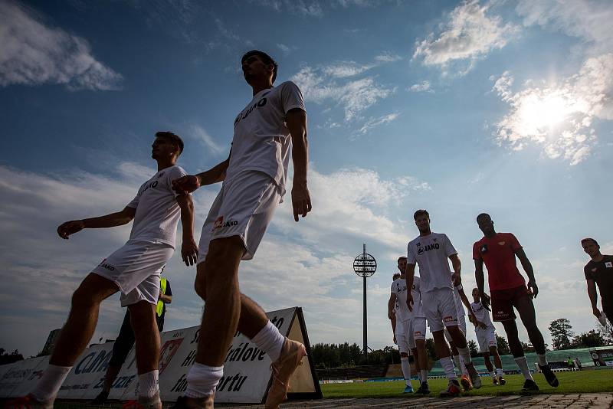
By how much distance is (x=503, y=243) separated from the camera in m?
6.46

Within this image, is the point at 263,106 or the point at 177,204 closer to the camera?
the point at 263,106

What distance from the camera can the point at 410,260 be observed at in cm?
719

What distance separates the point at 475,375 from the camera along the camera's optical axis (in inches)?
299

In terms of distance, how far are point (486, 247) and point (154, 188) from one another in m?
5.46

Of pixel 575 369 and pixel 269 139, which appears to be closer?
pixel 269 139

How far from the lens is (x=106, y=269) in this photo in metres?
3.23

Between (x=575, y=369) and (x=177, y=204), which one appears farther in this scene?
(x=575, y=369)

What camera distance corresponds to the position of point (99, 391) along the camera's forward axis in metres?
8.66

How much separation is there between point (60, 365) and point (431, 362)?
126 ft

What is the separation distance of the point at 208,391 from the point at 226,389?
178 inches

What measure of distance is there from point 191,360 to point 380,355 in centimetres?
5768

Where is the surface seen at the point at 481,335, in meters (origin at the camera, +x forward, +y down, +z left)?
(11.55, 3.99, -5.34)

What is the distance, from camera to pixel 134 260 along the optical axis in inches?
135

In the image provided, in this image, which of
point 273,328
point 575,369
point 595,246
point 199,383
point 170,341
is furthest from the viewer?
point 575,369

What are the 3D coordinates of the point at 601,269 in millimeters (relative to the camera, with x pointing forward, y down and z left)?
(7039, 1219, -5497)

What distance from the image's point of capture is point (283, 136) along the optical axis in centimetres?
299

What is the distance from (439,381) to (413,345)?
5299mm

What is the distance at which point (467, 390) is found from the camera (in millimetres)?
6715

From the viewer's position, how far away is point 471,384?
25.9 ft

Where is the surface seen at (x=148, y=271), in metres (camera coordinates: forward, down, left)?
(3.60, 0.64, 1.51)

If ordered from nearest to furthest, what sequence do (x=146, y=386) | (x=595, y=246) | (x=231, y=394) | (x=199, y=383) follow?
(x=199, y=383) < (x=146, y=386) < (x=231, y=394) < (x=595, y=246)

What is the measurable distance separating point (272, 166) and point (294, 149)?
20 cm
